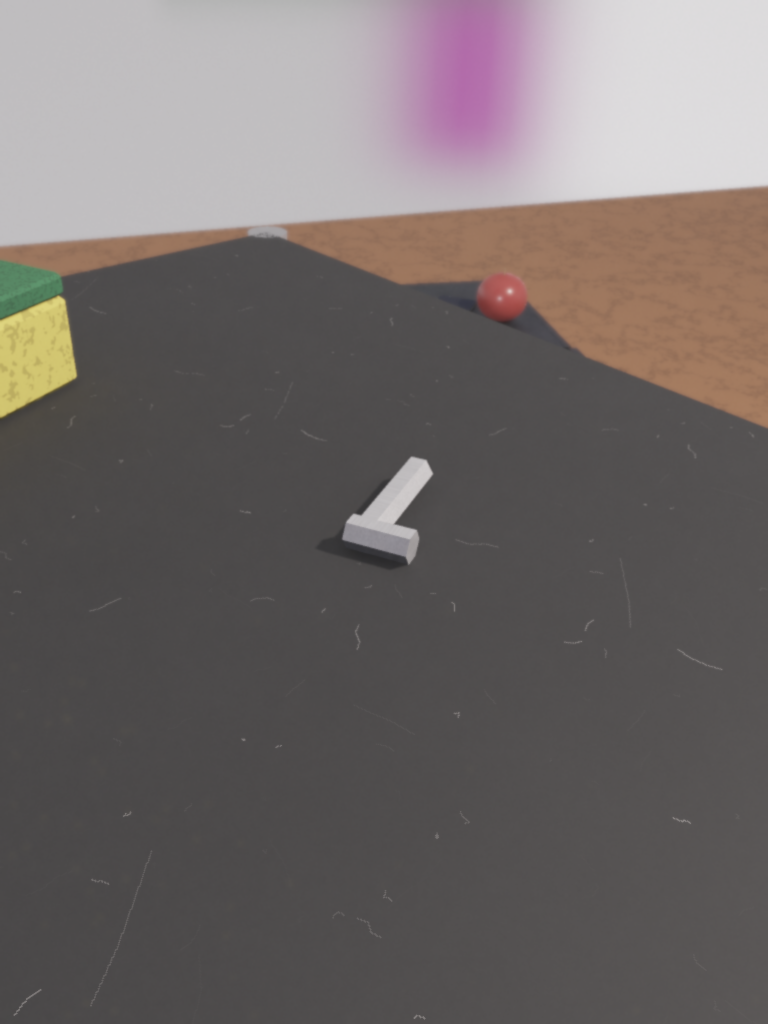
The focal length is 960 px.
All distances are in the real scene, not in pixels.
* **dist the spot at pixel (103,955) to the spot at pixel (398,275):** 421cm
* **dist the hex key @ (385,513) to the spot at pixel (95,645):** 7cm
* **dist the spot at pixel (729,585) to the spot at pixel (541,826):** 8cm
